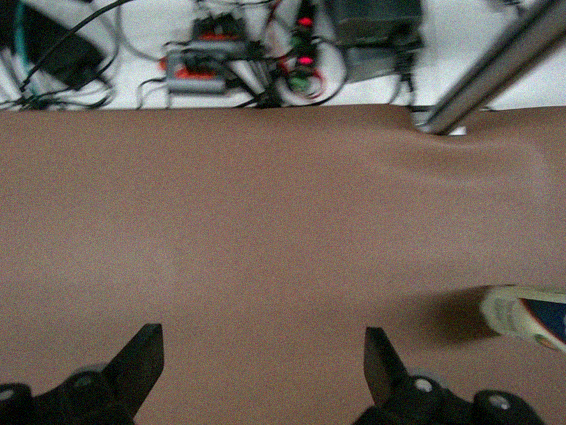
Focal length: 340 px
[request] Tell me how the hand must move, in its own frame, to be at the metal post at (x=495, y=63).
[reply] Should be 231 mm to the right, 206 mm up and 214 mm forward.
